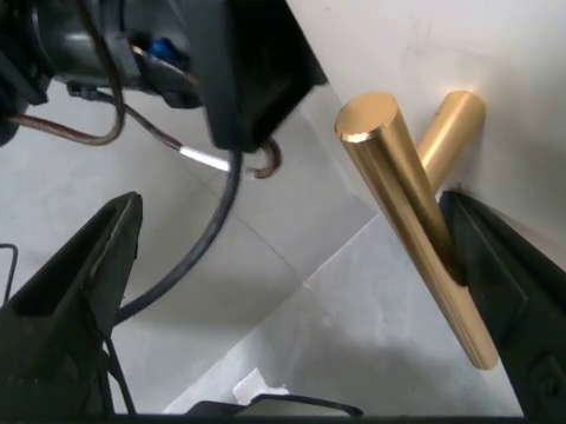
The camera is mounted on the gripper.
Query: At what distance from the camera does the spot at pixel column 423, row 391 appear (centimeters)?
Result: 67.8
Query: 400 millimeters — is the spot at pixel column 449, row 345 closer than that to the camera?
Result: no
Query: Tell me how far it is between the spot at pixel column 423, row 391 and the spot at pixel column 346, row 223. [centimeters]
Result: 36.1
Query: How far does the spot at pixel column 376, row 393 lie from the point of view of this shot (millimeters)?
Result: 705
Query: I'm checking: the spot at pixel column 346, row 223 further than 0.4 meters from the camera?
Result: yes
